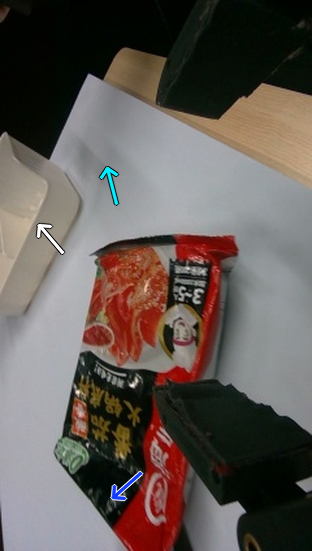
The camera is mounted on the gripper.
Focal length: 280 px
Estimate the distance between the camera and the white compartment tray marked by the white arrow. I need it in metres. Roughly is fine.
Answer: Roughly 0.35 m.
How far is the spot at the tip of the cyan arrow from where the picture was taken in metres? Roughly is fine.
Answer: Roughly 0.35 m.
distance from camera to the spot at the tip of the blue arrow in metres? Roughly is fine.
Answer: Roughly 0.20 m.
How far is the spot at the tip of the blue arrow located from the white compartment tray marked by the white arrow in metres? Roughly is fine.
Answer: Roughly 0.29 m.
